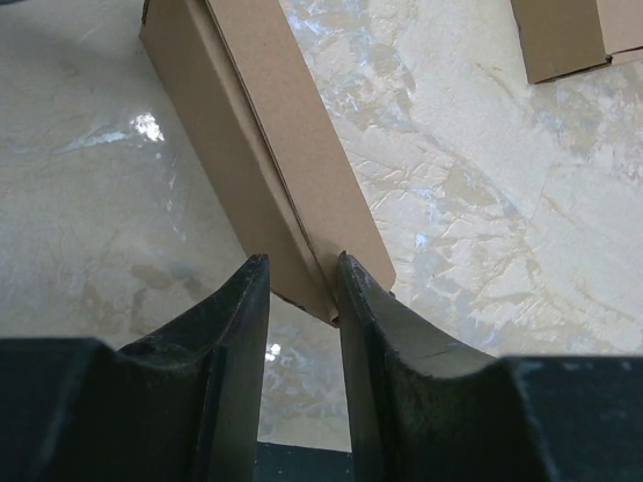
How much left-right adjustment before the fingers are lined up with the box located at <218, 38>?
25 millimeters left.
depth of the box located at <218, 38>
Around 136 millimeters.
